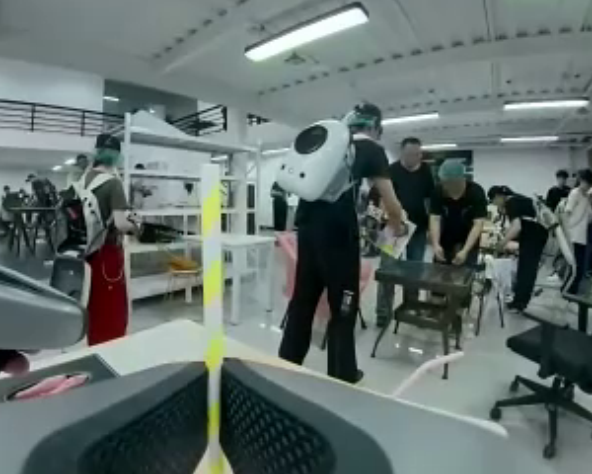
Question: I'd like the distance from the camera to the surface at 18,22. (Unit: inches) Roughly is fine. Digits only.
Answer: 67

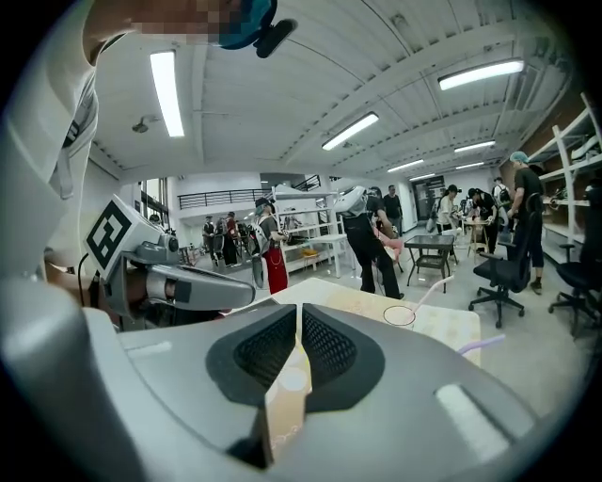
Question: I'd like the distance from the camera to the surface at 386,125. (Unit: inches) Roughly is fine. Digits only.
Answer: 91

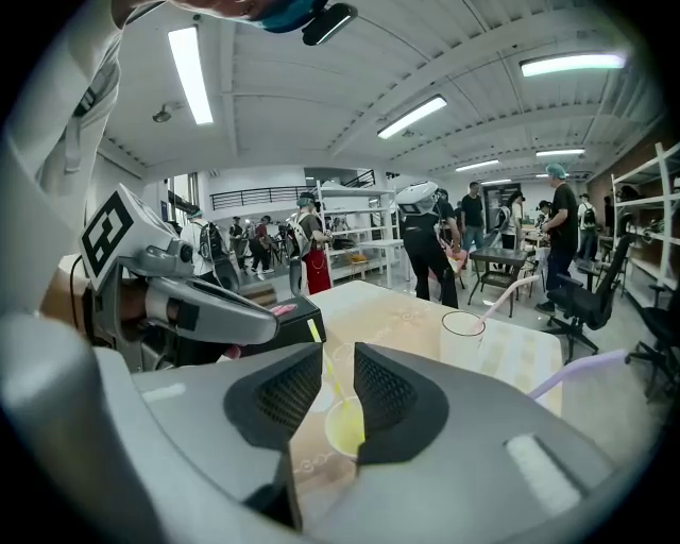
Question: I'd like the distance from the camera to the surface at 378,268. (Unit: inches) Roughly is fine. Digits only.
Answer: 144

